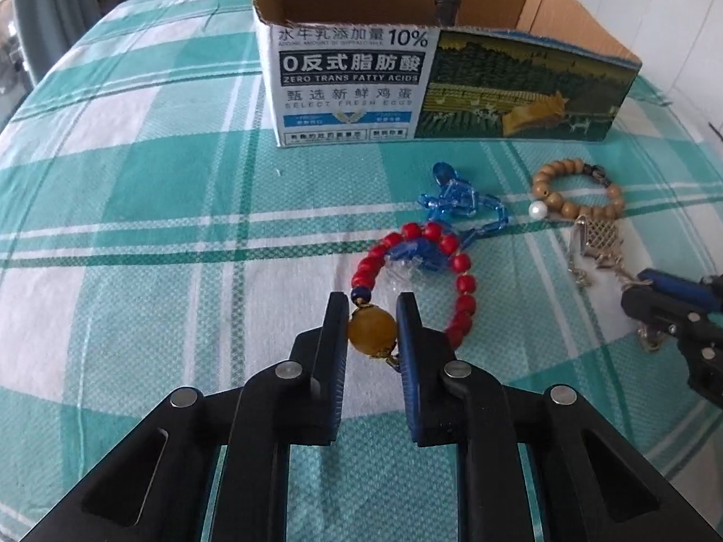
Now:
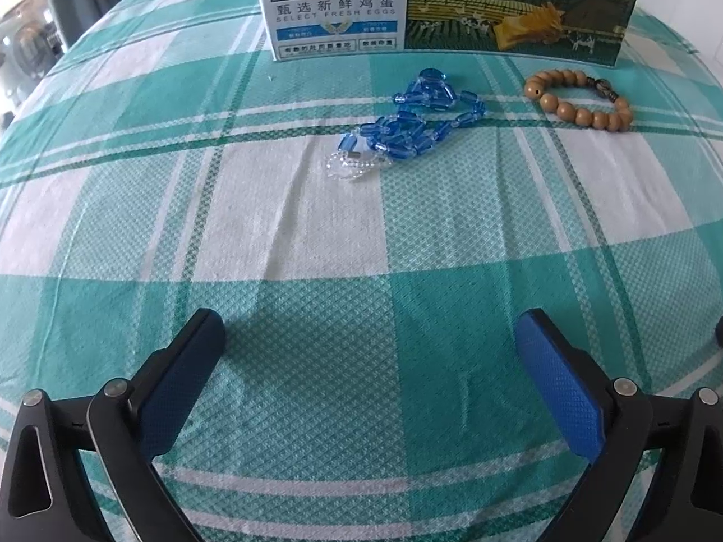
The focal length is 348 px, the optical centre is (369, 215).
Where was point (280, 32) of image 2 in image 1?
[288, 118]
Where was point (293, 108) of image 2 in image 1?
[311, 216]
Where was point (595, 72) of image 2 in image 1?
[590, 154]
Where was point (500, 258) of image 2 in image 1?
[524, 374]
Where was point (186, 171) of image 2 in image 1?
[206, 292]
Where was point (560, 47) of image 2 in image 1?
[558, 131]
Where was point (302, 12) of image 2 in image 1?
[314, 100]
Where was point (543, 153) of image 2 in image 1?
[552, 260]
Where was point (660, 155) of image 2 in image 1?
[645, 238]
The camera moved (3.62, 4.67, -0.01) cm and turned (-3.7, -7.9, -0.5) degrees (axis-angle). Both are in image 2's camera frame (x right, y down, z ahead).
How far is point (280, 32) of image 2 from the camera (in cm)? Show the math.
Match in image 1: (288, 118)
Lens distortion: too large to triangulate
Depth by eye ≈ 19.1 cm
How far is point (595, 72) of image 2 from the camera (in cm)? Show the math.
Match in image 1: (590, 154)
Lens distortion: too large to triangulate
Depth by eye ≈ 21.1 cm
